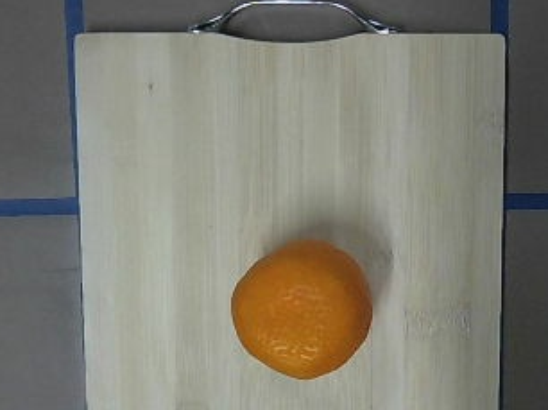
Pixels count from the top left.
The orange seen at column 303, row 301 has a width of 3 in.
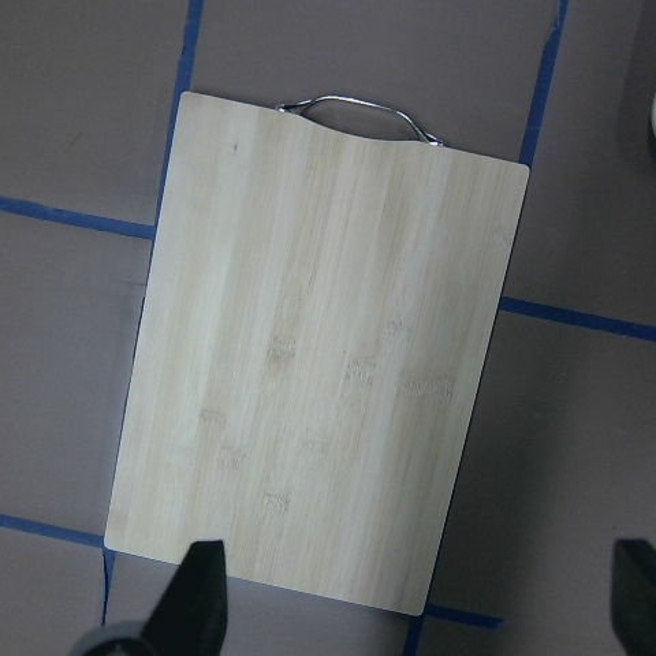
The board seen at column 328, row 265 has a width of 9 in.
